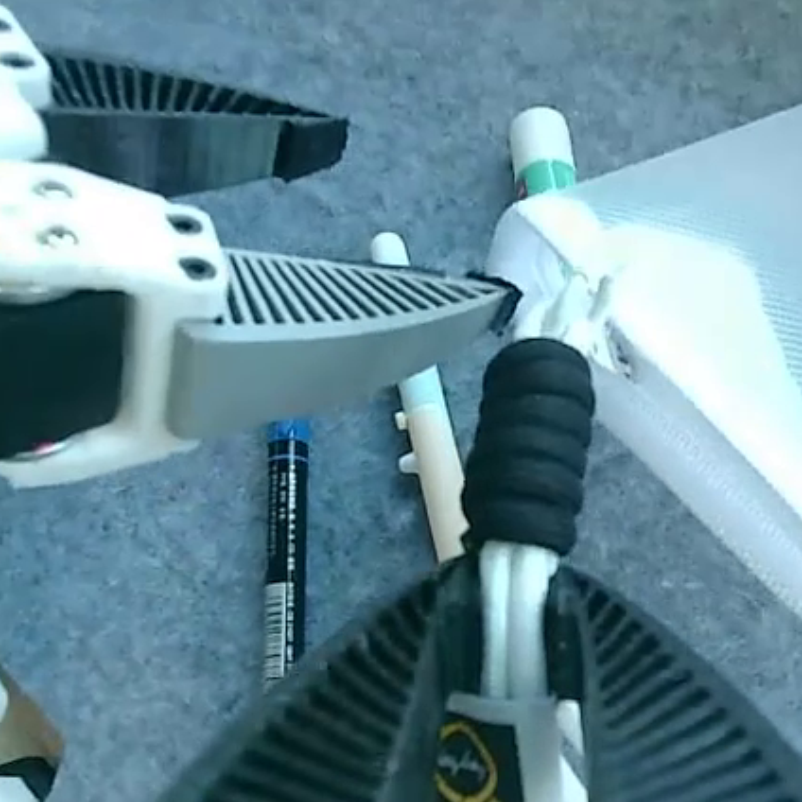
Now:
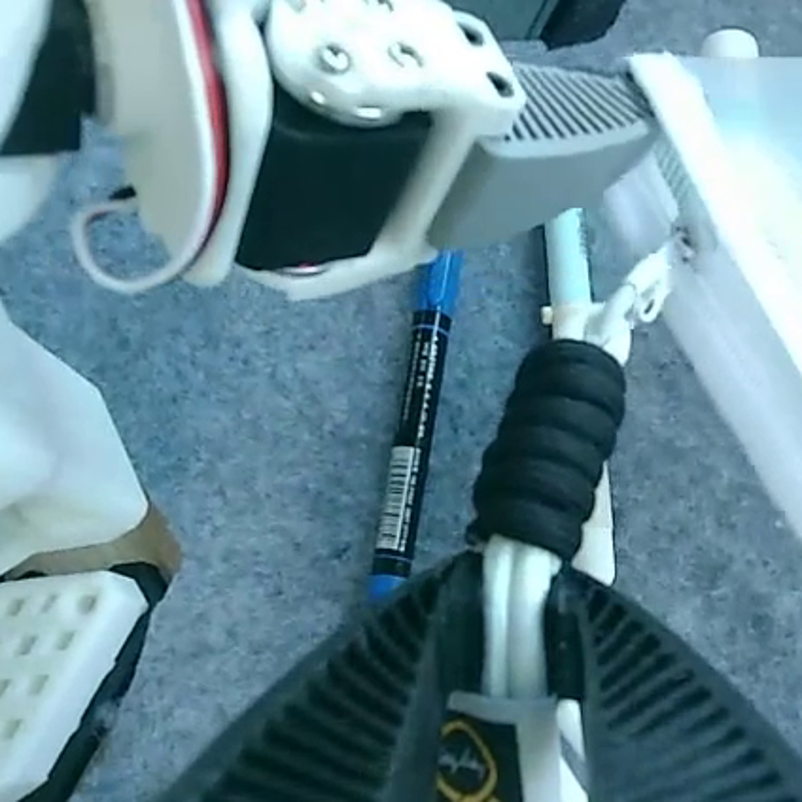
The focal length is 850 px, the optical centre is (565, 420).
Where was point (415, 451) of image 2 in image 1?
[287, 585]
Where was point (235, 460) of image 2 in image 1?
[107, 631]
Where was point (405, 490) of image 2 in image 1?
[283, 628]
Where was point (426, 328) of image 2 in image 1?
[282, 458]
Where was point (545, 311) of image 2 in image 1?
[399, 416]
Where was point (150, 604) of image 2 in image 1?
[39, 801]
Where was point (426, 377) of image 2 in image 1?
[288, 508]
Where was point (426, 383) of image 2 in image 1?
[289, 513]
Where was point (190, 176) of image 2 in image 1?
out of view
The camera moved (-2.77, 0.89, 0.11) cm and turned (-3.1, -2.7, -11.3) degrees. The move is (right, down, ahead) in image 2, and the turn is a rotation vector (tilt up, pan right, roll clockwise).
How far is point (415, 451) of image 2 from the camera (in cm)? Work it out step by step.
Same point in image 1: (287, 585)
Lens distortion: small
Without the rotation = (287, 585) rotated by (3.1, 2.7, 11.3) degrees = (311, 484)
Parallax in x = 311 − 415 = -104 px
Pixels from centre = 311 − 565 = -254 px
Depth = (focal length × move right − pixels from centre × move ahead) / parallax = (850 × (-2.77) − (-254) × 0.11) / (-104) = (-2354.5 − (-27.94)) / (-104) = -2326.56 / (-104) = 22.4 cm
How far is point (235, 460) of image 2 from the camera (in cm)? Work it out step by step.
Same point in image 1: (107, 631)
Lens distortion: small
Without the rotation = (107, 631) rotated by (3.1, 2.7, 11.3) degrees = (134, 492)
Parallax in x = 134 − 235 = -101 px
Pixels from centre = 134 − 565 = -431 px
Depth = (focal length × move right − pixels from centre × move ahead) / parallax = (850 × (-2.77) − (-431) × 0.11) / (-101) = (-2354.5 − (-47.41)) / (-101) = -2307.09 / (-101) = 22.8 cm
